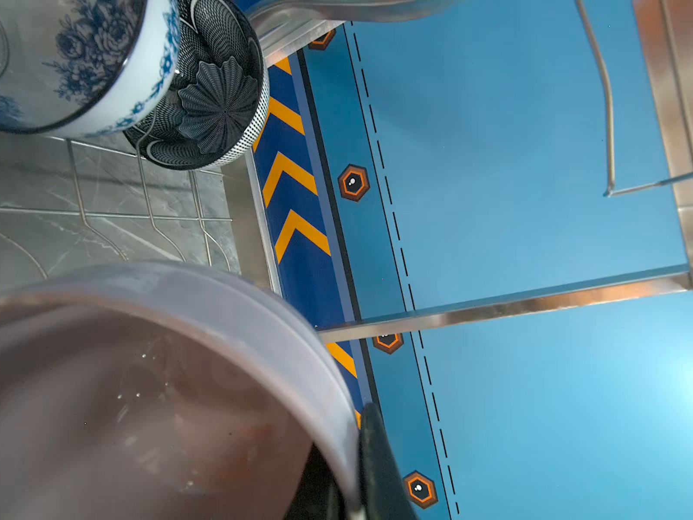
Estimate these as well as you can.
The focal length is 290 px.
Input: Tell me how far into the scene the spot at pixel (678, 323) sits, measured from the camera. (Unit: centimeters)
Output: about 27.3 centimeters
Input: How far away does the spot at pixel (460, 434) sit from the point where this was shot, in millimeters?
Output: about 369 millimeters
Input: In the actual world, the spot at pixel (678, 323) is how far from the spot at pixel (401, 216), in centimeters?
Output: about 28.8 centimeters
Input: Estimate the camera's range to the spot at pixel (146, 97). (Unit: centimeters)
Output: about 14.6 centimeters
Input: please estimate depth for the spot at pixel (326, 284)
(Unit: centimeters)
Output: about 42.5 centimeters
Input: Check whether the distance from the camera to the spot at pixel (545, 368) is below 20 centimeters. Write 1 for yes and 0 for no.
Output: 0
